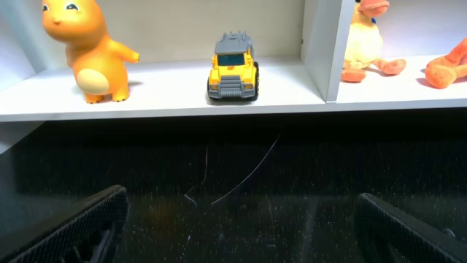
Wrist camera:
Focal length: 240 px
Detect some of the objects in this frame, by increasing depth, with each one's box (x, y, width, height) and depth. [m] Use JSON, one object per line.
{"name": "yellow toy truck", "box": [207, 32, 52, 69], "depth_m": 0.270}
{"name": "orange dinosaur toy", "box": [425, 38, 42, 51], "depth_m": 0.276}
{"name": "orange dinosaur toy", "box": [42, 0, 98, 104], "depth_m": 0.299}
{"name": "yellow plush duck", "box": [341, 0, 65, 83], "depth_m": 0.315}

